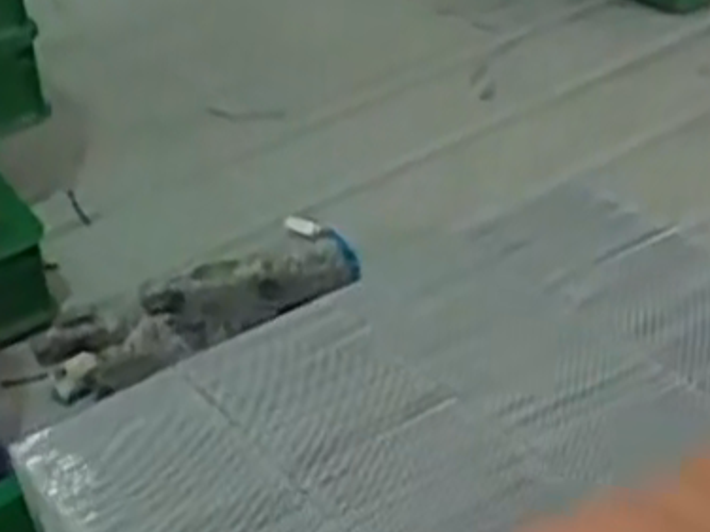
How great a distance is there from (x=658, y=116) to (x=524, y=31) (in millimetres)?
175

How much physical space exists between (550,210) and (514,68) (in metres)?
0.398

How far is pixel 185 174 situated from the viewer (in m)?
1.053

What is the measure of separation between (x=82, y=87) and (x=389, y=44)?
0.300 meters

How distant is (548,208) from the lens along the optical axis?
72.8 cm

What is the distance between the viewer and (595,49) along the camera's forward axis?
3.607 feet

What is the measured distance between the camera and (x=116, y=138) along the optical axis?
1056 mm

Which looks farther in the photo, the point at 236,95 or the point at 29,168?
the point at 236,95

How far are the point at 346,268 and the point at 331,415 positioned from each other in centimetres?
22.8

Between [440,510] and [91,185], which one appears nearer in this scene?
[440,510]

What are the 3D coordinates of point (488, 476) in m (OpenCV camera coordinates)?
(0.056, 0.089, 0.569)

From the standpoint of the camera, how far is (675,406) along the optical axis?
1.952 feet

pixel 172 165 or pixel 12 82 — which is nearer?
pixel 12 82

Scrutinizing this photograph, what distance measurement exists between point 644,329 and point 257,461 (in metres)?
0.195

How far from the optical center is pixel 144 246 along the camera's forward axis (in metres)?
1.044

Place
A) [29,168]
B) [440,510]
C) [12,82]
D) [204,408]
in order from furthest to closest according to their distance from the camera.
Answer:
[29,168], [12,82], [204,408], [440,510]

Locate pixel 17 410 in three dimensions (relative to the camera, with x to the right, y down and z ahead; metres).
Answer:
(-0.203, 0.087, 0.795)

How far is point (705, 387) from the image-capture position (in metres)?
0.605

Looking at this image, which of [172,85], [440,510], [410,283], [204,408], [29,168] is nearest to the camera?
[440,510]

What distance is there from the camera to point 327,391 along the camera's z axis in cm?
60.9

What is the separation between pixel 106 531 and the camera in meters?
0.548

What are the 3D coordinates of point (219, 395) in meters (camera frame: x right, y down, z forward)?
(-0.062, 0.060, 0.616)

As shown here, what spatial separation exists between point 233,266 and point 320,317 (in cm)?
18.4
